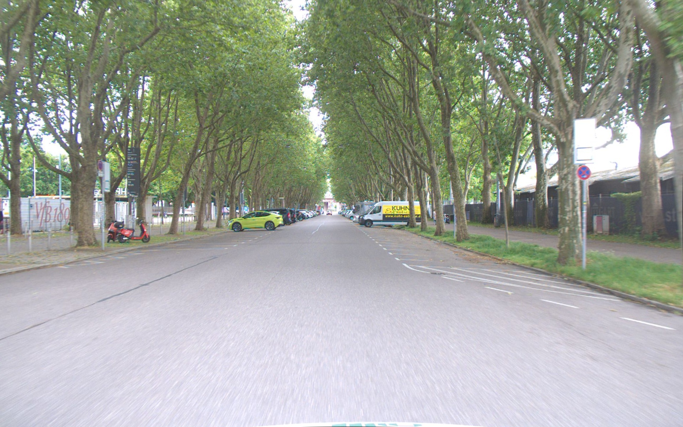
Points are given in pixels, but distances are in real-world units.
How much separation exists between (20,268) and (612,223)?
27756mm

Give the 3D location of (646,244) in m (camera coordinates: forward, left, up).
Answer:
(23.89, -12.46, -1.37)

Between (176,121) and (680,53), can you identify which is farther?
(176,121)

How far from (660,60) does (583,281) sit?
20.7 feet

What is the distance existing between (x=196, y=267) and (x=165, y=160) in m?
45.6

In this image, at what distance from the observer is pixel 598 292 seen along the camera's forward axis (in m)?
12.6

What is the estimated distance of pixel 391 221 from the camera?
191ft

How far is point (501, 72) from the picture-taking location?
54.7 feet

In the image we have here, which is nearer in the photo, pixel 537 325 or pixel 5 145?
pixel 537 325

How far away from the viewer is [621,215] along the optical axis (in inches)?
1190

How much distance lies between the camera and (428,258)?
2132 cm

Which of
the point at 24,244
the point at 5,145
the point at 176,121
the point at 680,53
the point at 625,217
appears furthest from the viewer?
the point at 176,121

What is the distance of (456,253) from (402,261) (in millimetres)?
6696

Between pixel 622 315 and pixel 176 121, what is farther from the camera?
pixel 176 121

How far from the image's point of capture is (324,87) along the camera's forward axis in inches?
1697

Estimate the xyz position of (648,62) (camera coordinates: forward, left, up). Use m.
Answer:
(11.00, -5.77, 2.70)

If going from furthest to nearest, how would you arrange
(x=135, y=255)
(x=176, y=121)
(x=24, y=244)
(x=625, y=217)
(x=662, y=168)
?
(x=176, y=121) → (x=662, y=168) → (x=625, y=217) → (x=24, y=244) → (x=135, y=255)

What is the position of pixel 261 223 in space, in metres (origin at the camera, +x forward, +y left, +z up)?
(48.25, 7.20, -1.07)

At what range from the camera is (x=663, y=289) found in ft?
37.8

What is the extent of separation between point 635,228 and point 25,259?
2779 centimetres

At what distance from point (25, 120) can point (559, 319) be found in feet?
115

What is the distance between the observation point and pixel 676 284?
11.8 meters

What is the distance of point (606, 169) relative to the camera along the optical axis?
5071cm
